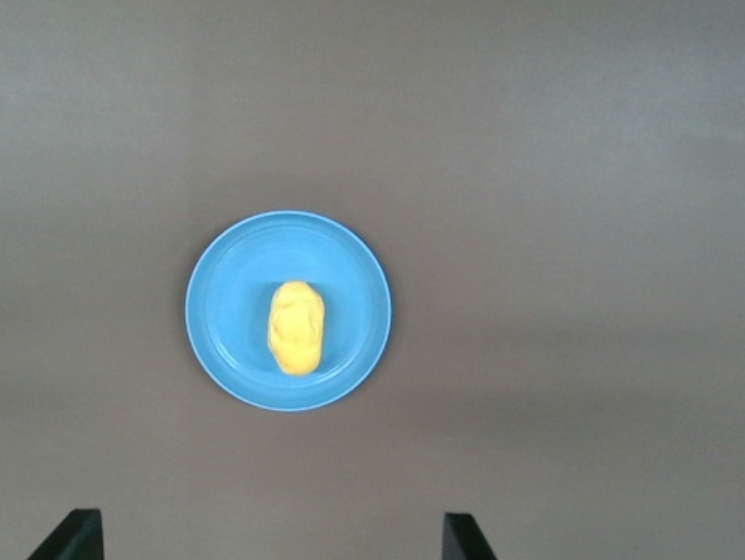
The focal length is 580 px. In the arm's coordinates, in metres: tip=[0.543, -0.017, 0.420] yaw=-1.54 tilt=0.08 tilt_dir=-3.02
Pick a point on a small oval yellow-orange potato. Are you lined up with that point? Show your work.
Small oval yellow-orange potato: pixel (298, 309)
Spot straight below the gripper: (297, 300)
Error right in the picture ≈ 0.002 m
Error up in the picture ≈ -0.007 m
Picture right, in the arm's axes = (cos(yaw), sin(yaw)) = (cos(-1.54), sin(-1.54)) = (0.031, -1.000)
Picture up, in the arm's axes = (-sin(yaw), cos(yaw)) = (1.000, 0.031)
Move = error right × picture right + error up × picture up = 0.002 × (0.031, -1.000) + (-0.007) × (1.000, 0.031) = (-0.007, -0.002) m
New position = tip + move = (0.543, -0.017) + (-0.007, -0.002) = (0.536, -0.019) m
Distance to move = √((-0.007)² + (-0.002)²) = 0.007 m
Lined up (within 0.02 m)? 0.007 < 0.02, so yes
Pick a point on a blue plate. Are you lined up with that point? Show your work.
Blue plate: pixel (271, 249)
Spot straight below the gripper: (297, 300)
Error right in the picture ≈ -0.025 m
Error up in the picture ≈ 0.043 m
Picture right, in the arm's axes = (cos(yaw), sin(yaw)) = (cos(-1.54), sin(-1.54)) = (0.031, -1.000)
Picture up, in the arm's axes = (-sin(yaw), cos(yaw)) = (1.000, 0.031)
Move = error right × picture right + error up × picture up = -0.025 × (0.031, -1.000) + 0.043 × (1.000, 0.031) = (0.042, 0.026) m
New position = tip + move = (0.543, -0.017) + (0.042, 0.026) = (0.585, 0.009) m
Distance to move = √(0.042² + 0.026²) = 0.049 m
Lined up (within 0.02 m)? 0.049 ≥ 0.02, so no
